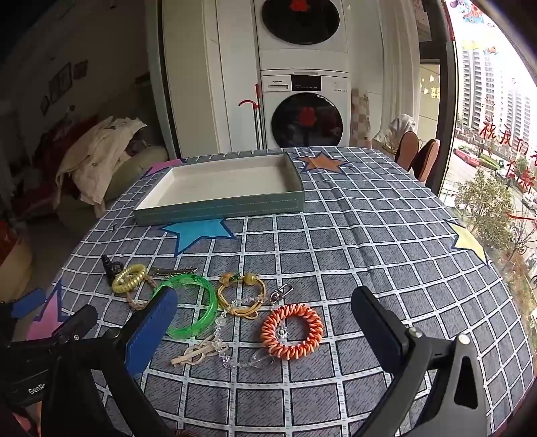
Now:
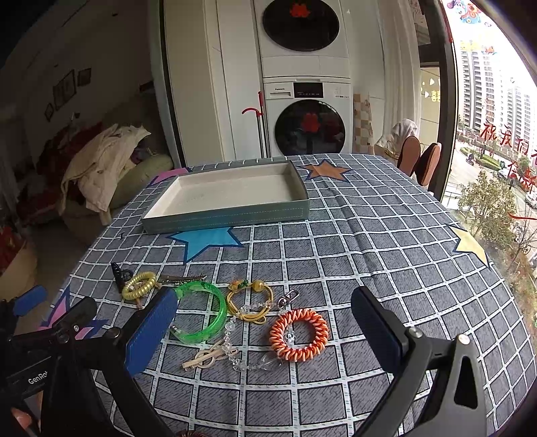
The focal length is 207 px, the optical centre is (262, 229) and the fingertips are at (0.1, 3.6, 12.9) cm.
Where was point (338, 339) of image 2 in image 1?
[333, 336]
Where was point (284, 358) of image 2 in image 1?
[276, 355]
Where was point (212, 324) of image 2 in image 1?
[202, 319]
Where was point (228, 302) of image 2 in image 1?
[218, 296]
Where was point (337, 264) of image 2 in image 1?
[332, 258]
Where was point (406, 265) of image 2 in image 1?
[404, 260]
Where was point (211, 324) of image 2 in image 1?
[201, 318]
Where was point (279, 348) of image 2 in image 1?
[271, 345]
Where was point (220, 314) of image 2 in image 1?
[210, 308]
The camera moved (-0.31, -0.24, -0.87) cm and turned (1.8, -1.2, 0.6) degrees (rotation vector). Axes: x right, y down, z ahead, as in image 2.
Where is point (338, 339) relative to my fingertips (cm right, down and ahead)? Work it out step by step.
Same point in image 1: (333, 336)
Lens distortion: too large to triangulate
Depth ≈ 16.5 cm
Right of the camera ≈ 7.1 cm
Down from the camera ≈ 10.3 cm
Offset = (right, down, depth) - fingertips = (7.1, 10.3, 16.5) - (0.1, 3.6, 12.9) = (7.0, 6.7, 3.6) cm
Between the fingers? no
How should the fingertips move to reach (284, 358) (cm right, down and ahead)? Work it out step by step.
Same point in image 1: (276, 355)
Lens distortion: too large to triangulate
Depth ≈ 15.2 cm
Right of the camera ≈ 1.8 cm
Down from the camera ≈ 11.0 cm
Offset = (right, down, depth) - fingertips = (1.8, 11.0, 15.2) - (0.1, 3.6, 12.9) = (1.7, 7.4, 2.3) cm
Between the fingers? no
